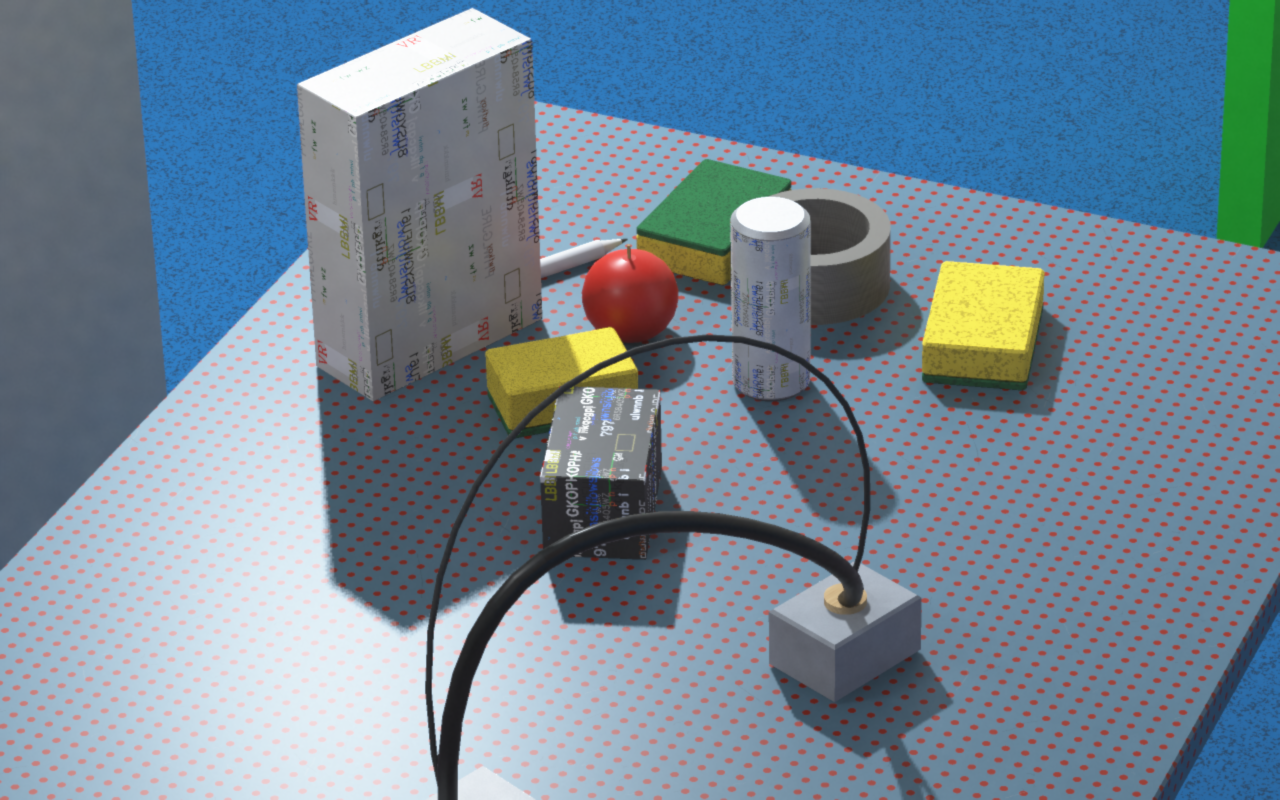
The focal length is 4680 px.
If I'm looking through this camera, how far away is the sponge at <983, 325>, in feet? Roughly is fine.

Around 10 ft.

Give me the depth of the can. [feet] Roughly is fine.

Estimated at 10 ft.

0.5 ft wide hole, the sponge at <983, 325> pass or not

Yes.

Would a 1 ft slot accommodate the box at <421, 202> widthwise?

Yes.

